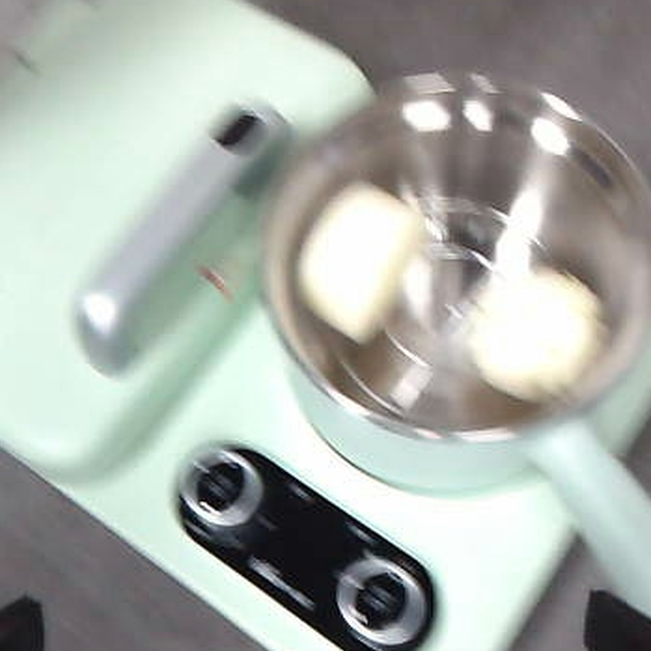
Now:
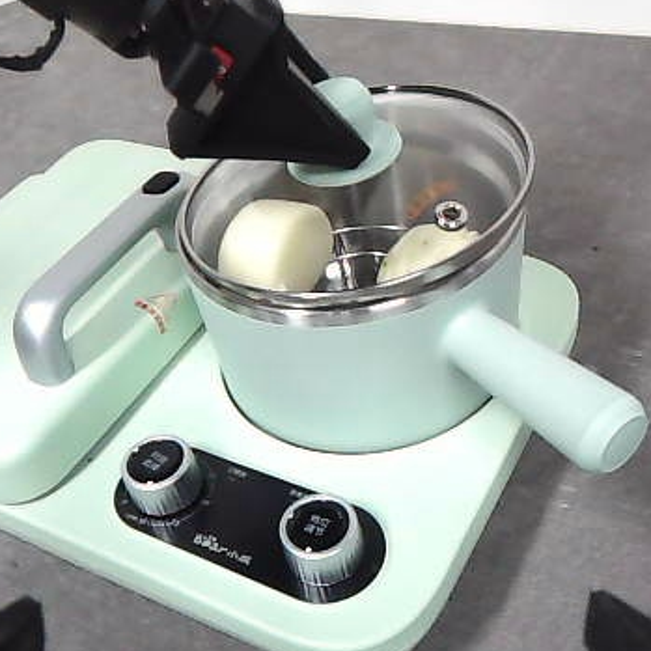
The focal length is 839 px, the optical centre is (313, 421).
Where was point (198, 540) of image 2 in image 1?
[257, 567]
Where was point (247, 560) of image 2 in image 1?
[306, 603]
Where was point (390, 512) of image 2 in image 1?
[448, 573]
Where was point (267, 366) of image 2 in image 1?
[351, 432]
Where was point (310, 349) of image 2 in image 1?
[403, 444]
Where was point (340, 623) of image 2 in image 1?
out of view
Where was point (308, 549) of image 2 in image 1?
[367, 620]
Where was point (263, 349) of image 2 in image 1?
[352, 424]
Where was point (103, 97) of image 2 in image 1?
out of view
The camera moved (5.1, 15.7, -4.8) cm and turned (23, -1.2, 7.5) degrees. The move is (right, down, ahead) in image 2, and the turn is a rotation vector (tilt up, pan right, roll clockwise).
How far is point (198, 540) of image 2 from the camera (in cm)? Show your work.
In image 1: (257, 567)
Lens distortion: small
With the camera's turn undone = (257, 567) rotated by (-23, 1.2, -7.5) degrees = (314, 968)
Parallax in y = 968 − 540 = 428 px
Pixels from centre = 968 − 421 = 547 px
Depth = (focal length × move down − pixels from centre × move ahead) ÷ parallax = (839 × 15.7 − 547 × (-4.8)) ÷ 428 = (13172.3 − (-2625.6)) ÷ 428 = 15797.9 ÷ 428 = 36.9 cm
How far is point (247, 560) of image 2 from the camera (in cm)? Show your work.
In image 1: (306, 603)
Lens distortion: small
With the camera's turn undone = (306, 603) rotated by (-23, 1.2, -7.5) degrees = (378, 1011)
Parallax in y = 1011 − 560 = 451 px
Pixels from centre = 1011 − 421 = 590 px
Depth = (focal length × move down − pixels from centre × move ahead) ÷ parallax = (839 × 15.7 − 590 × (-4.8)) ÷ 451 = (13172.3 − (-2832)) ÷ 451 = 16004.3 ÷ 451 = 35.5 cm
